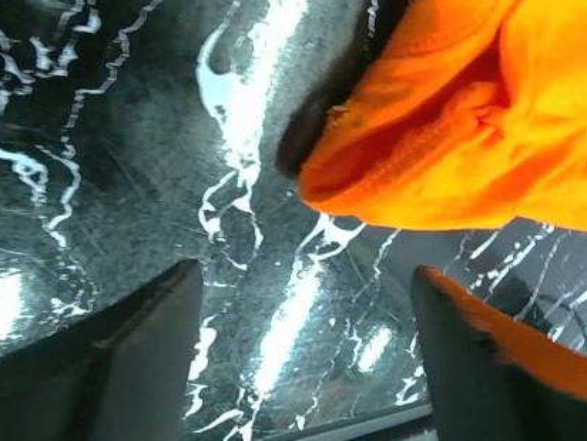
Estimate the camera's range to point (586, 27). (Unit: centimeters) The range from the camera to point (586, 27) is 19.1 centimeters.
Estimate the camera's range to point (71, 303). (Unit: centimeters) The range from the camera to point (71, 303) is 17.4 centimeters.
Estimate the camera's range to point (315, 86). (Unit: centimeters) The range from the camera to point (315, 86) is 16.9 centimeters.
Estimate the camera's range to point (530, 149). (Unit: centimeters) The range from the camera to point (530, 149) is 21.8 centimeters.
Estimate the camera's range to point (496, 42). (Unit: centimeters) The range from the camera to point (496, 42) is 16.2 centimeters.
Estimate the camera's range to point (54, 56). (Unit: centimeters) The range from the camera to point (54, 56) is 12.8 centimeters.
